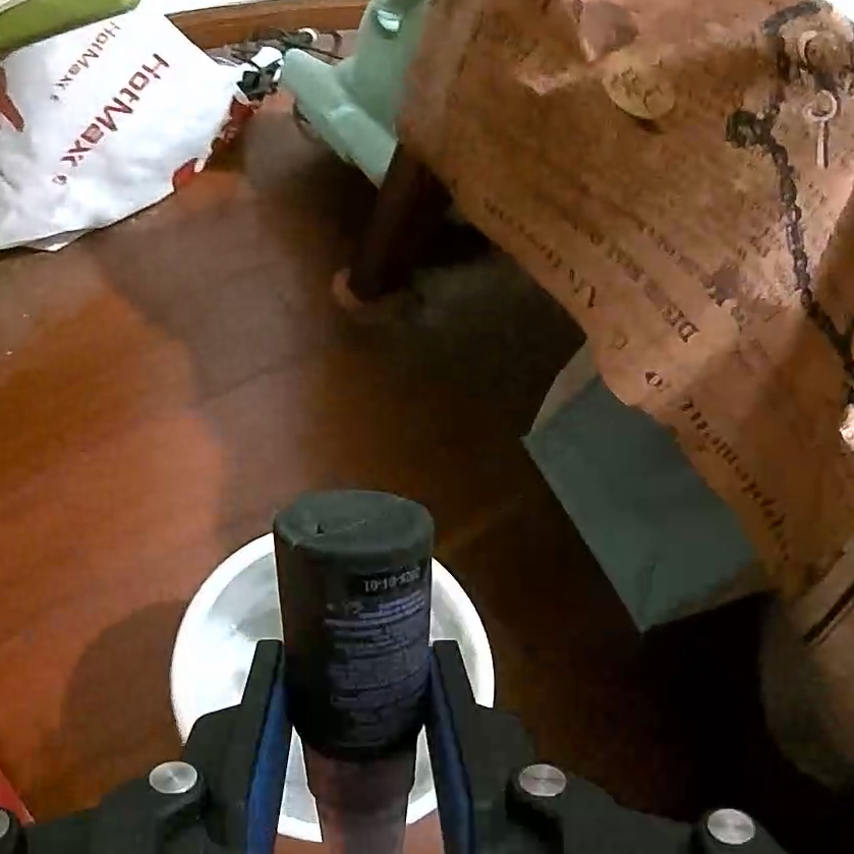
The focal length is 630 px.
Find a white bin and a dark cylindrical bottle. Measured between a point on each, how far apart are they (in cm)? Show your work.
White bin: at (208, 653), depth: about 35.0 cm
Dark cylindrical bottle: at (355, 623), depth: about 9.5 cm
Offset across the image: about 11.2 cm
Depth offset = 35.0 - 9.5 = 25.5 cm
Total distance = sqrt(offset across the image^2 + depth offset^2) = sqrt(11.2^2 + 25.5^2) = 27.9 cm
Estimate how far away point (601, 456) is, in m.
0.553
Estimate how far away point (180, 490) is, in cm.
53.8
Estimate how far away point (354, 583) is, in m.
0.092
